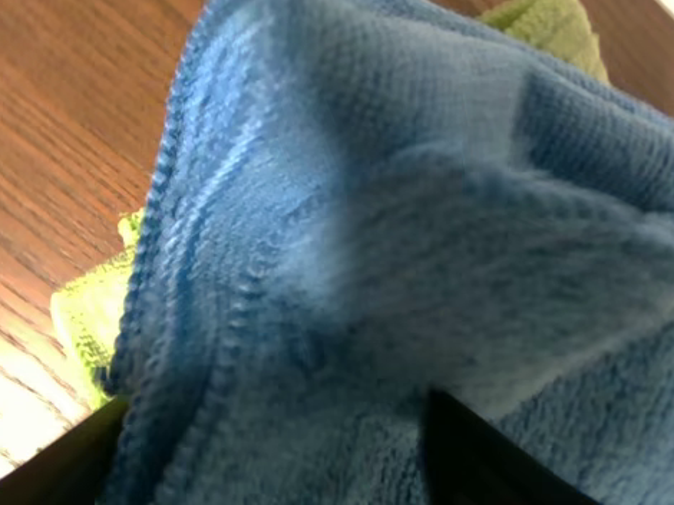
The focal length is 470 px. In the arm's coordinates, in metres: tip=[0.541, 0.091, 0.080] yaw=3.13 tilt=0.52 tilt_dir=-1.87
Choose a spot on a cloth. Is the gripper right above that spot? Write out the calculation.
Cloth: at (442, 223)
Spot straight below the gripper: (277, 411)
Error right in the image ≈ 0.036 m
Error up in the image ≈ 0.040 m
Image right, in the arm's axes = (cos(yaw), sin(yaw)) = (cos(3.13), sin(3.13)) = (-1.000, 0.012)
Image up, in the arm's axes = (-sin(yaw), cos(yaw)) = (-0.012, -1.000)
Move = error right * image right + error up * image up = 0.036 * (-1.000, 0.012) + 0.040 * (-0.012, -1.000) = (-0.036, -0.040) m
New position = tip + move = (0.541, 0.091) + (-0.036, -0.040) = (0.505, 0.051) m
Length of the move = sqrt((-0.036)^2 + (-0.040)^2) = 0.054 m
Lined up (within 0.02 m)? 0.054 >= 0.02, so no
